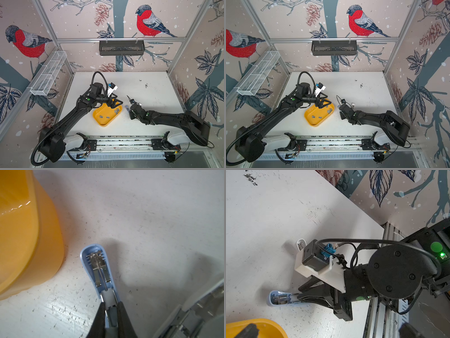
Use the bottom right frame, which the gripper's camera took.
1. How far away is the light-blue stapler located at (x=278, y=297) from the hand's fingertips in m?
0.235 m, roughly.
